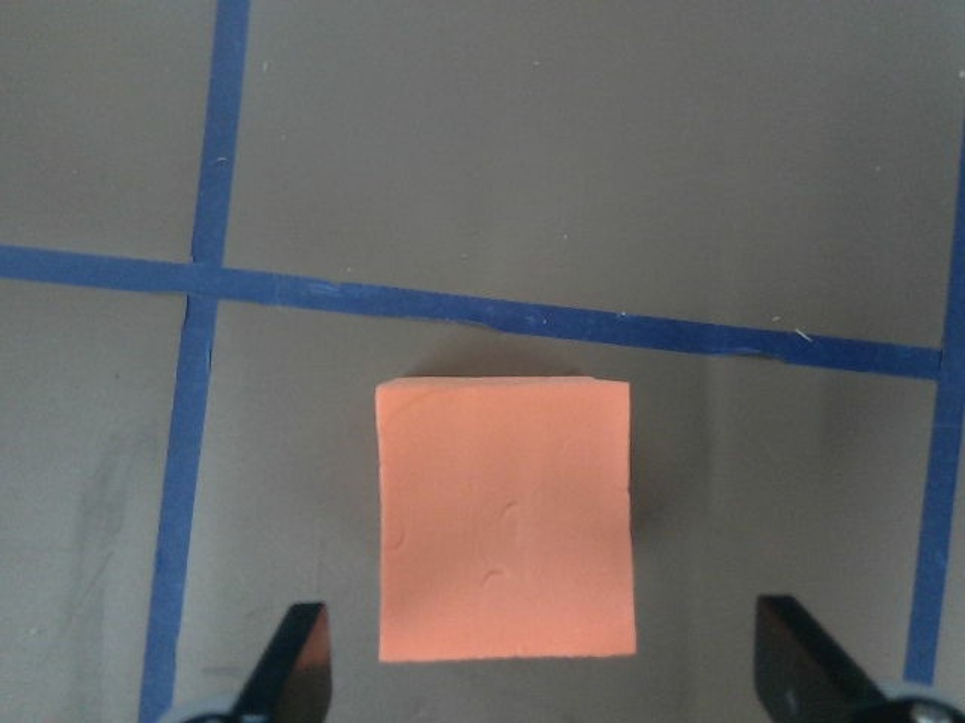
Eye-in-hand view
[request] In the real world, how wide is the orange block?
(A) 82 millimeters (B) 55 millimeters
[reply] B
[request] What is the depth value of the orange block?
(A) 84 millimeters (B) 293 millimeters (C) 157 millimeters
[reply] C
